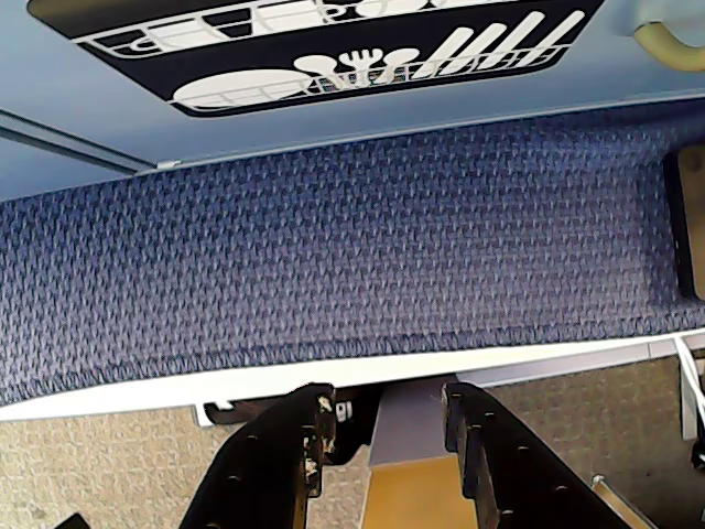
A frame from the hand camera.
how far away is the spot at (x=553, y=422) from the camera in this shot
Approximately 111.6 cm.
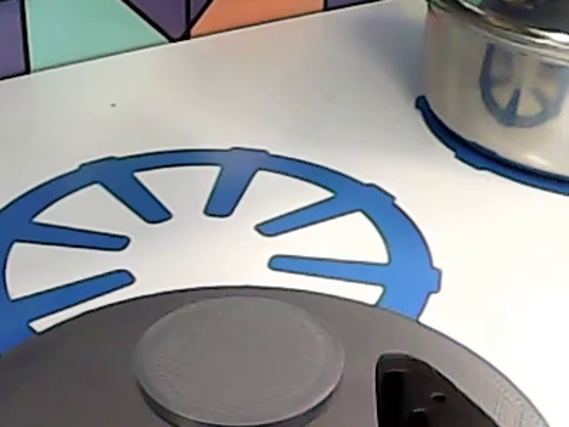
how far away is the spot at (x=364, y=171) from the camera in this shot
Approximately 24.0 cm.
